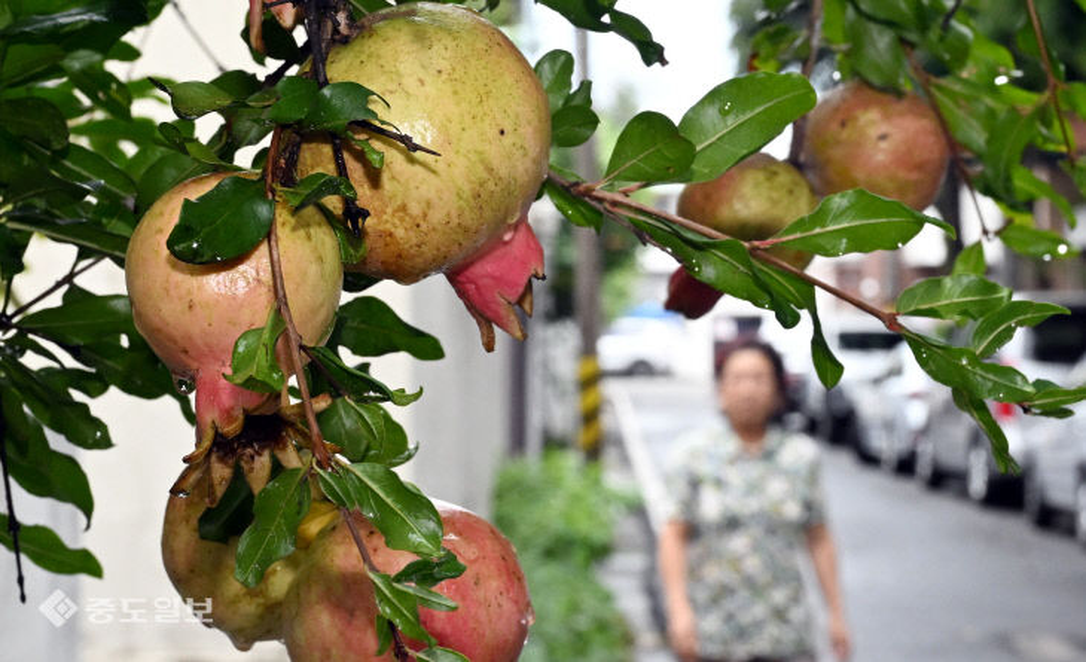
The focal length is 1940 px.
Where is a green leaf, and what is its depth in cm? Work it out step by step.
Position in the image: (856, 225)
Endpoints: (774, 235), (952, 228)
Span in pixels = sqrt((952 - 774)^2 + (235 - 228)^2) = 178 px
Real span ≈ 7.2 cm
Depth = focal length * real span / span in pixels = 1940 * 7.2 / 178 = 78.5 cm
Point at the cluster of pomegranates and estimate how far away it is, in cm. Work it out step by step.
Position in the image: (829, 165)
Endpoints: (668, 284), (933, 112)
Span in pixels = sqrt((933 - 668)^2 + (284 - 112)^2) = 316 px
Real span ≈ 14.9 cm
Depth = focal length * real span / span in pixels = 1940 * 14.9 / 316 = 91.5 cm
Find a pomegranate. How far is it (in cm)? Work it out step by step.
Position in the image: (226, 301)
Endpoints: (167, 363), (313, 209)
Span in pixels = sqrt((313 - 167)^2 + (363 - 209)^2) = 212 px
Real span ≈ 7.5 cm
Depth = focal length * real span / span in pixels = 1940 * 7.5 / 212 = 68.6 cm
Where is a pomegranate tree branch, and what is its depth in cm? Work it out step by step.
Position in the image: (714, 234)
Endpoints: (551, 171), (899, 323)
Span in pixels = sqrt((899 - 551)^2 + (323 - 171)^2) = 380 px
Real span ≈ 15.3 cm
Depth = focal length * real span / span in pixels = 1940 * 15.3 / 380 = 78.1 cm
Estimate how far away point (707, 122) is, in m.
0.802
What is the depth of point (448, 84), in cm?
70.5
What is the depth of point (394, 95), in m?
0.701
